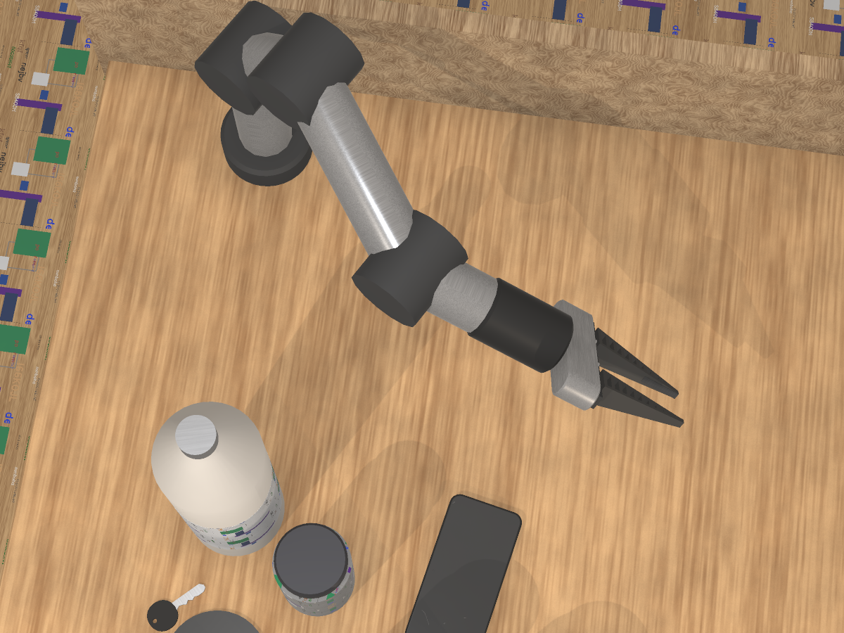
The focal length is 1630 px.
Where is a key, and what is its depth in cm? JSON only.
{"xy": [169, 610], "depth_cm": 145.9}
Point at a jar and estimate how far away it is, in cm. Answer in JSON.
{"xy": [314, 569], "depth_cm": 134.4}
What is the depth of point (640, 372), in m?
1.425
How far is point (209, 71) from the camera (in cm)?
138.1
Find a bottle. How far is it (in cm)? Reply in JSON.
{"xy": [219, 477], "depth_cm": 122.8}
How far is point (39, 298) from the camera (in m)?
2.400
